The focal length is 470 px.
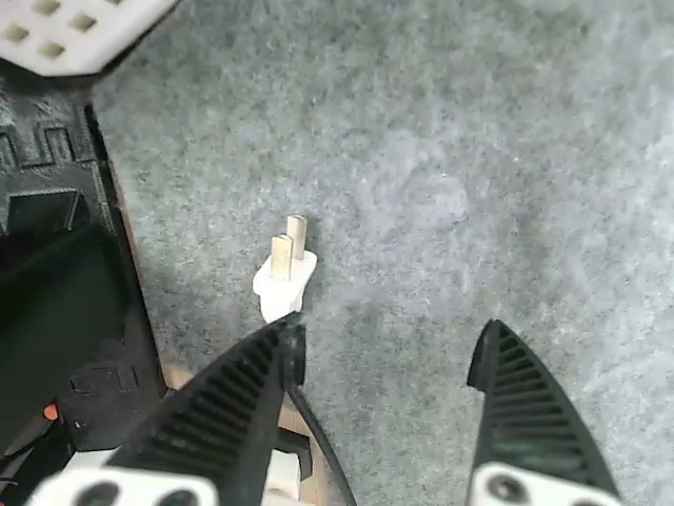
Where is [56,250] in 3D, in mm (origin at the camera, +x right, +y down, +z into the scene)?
(-82, -1, 134)

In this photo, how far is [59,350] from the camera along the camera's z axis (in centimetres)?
13.5

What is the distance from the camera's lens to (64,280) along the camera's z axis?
135 millimetres

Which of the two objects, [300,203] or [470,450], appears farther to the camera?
[470,450]

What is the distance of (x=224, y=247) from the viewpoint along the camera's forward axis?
159 mm

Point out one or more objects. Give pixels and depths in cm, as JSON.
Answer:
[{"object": "loose two-prong plug", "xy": [282, 276], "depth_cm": 15.2}]

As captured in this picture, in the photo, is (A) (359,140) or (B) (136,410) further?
(B) (136,410)

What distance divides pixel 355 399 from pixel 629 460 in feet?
0.381

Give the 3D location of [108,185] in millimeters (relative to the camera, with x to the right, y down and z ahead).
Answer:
(-75, -22, 150)

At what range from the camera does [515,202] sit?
0.156m

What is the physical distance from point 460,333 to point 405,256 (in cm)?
3.7

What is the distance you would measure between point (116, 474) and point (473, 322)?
12.7cm

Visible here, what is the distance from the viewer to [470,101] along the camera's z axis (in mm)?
144

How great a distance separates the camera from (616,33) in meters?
0.139

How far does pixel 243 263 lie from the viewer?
161 millimetres

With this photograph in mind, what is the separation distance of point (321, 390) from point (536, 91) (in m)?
0.126

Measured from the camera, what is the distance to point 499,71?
0.465 feet

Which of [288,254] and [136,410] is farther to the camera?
[136,410]
